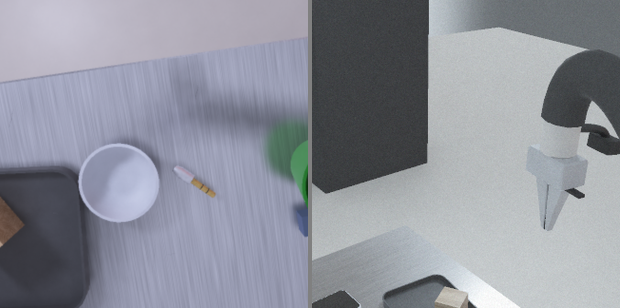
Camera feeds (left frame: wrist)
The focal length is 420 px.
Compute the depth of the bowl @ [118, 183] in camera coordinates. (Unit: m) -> Approximately 0.444 m
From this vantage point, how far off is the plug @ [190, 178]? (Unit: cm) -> Approximately 43.0 cm
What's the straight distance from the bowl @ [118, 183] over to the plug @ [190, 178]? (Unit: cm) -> Approximately 7.6 cm
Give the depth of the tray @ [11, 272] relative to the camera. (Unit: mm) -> Approximately 472 mm
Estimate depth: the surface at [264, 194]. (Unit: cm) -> Approximately 43.9 cm
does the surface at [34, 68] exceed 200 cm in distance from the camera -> No
